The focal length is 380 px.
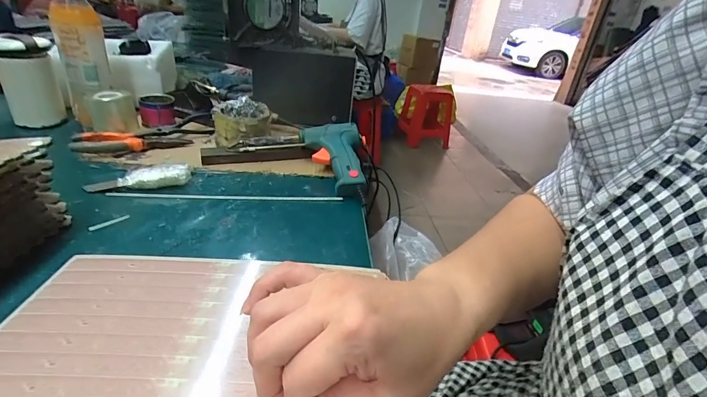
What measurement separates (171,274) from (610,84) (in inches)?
14.30

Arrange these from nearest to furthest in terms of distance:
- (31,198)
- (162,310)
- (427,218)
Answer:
(162,310)
(31,198)
(427,218)

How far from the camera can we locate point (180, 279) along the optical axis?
324 mm

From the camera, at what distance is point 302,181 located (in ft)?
1.738

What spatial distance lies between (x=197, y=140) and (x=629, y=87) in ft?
1.890

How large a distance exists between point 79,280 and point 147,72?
511 millimetres

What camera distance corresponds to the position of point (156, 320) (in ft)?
0.932

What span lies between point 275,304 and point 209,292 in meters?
0.126

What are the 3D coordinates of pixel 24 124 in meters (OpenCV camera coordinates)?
(-0.530, -0.119, 0.605)

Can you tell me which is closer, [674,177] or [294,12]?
[674,177]

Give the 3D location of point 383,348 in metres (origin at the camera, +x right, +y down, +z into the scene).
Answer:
(0.015, 0.074, 0.185)

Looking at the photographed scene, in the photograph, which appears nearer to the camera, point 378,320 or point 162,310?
point 378,320

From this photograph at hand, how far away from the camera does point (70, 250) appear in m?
0.358

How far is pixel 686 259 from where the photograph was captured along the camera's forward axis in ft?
0.536

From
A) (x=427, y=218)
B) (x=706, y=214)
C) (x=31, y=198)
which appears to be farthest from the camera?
(x=427, y=218)

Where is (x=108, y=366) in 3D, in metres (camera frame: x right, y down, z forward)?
(-0.161, 0.111, 0.248)

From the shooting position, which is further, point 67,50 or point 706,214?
point 67,50

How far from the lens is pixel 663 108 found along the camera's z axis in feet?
0.708

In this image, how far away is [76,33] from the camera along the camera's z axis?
22.02 inches

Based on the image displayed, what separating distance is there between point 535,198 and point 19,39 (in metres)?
0.721

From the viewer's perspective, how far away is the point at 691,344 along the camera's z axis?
0.462ft

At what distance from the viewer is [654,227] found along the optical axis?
0.605 ft

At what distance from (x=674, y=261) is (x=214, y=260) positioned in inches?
12.92
